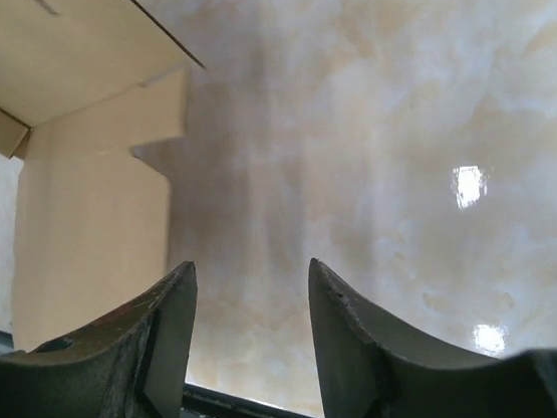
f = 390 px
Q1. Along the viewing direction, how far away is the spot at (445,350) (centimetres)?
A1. approximately 7.2 centimetres

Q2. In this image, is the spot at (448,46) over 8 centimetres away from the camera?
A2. yes

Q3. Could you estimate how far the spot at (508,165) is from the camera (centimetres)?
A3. approximately 16.3 centimetres

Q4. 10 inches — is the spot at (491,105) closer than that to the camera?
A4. yes

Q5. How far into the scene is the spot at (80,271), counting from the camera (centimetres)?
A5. approximately 21.0 centimetres

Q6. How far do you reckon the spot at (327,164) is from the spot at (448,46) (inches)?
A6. approximately 3.0 inches

